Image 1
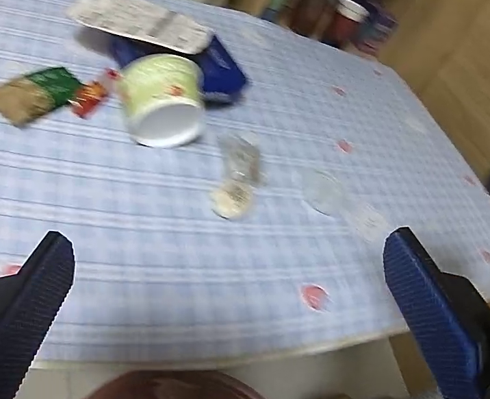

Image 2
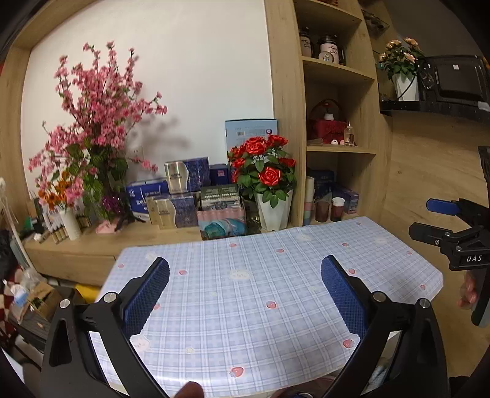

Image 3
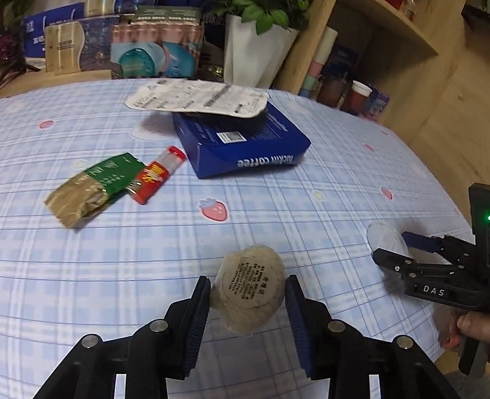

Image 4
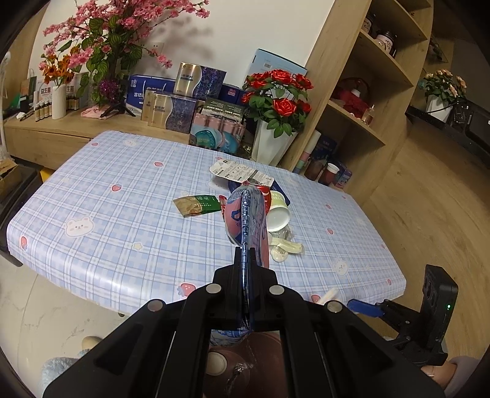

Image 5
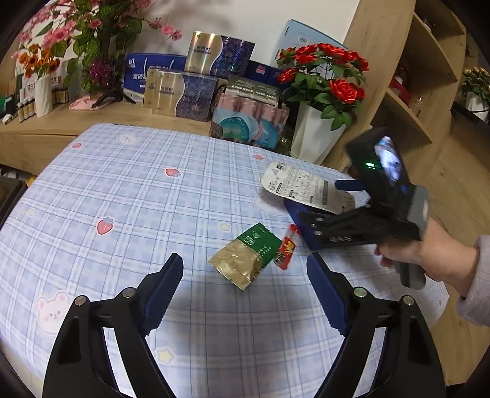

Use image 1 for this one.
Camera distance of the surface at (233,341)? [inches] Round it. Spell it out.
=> thirteen inches
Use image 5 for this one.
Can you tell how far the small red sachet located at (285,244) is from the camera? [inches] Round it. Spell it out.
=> ten inches
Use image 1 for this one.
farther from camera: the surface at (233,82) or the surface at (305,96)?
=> the surface at (305,96)
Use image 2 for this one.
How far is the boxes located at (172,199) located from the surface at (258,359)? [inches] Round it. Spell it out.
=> thirty inches
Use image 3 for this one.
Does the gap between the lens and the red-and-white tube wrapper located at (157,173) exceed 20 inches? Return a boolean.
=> false
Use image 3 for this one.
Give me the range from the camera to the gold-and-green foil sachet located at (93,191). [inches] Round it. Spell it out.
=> seven inches
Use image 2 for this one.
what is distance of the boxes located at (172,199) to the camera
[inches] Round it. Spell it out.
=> thirty-four inches
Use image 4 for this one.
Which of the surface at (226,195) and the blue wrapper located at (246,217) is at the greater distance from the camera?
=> the surface at (226,195)
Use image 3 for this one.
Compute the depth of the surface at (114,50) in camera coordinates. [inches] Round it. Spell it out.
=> fifteen inches
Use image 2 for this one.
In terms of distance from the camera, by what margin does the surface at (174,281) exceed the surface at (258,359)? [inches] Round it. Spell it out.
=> nine inches
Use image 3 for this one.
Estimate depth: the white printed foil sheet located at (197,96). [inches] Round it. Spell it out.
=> ten inches
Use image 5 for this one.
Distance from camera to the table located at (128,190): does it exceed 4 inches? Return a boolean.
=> true
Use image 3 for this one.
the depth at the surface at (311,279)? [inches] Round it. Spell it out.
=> eight inches
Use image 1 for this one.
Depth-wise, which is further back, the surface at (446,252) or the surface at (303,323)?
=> the surface at (446,252)
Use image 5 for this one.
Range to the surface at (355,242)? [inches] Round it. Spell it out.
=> seven inches
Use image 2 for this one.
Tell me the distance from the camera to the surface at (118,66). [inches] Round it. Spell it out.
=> twenty-eight inches
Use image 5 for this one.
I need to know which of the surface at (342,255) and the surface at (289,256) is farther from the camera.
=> the surface at (342,255)
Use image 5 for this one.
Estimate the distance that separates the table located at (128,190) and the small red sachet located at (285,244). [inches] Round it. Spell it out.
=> ten inches
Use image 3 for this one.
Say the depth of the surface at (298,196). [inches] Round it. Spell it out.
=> eleven inches
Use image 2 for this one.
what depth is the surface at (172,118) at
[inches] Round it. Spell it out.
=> thirty-six inches
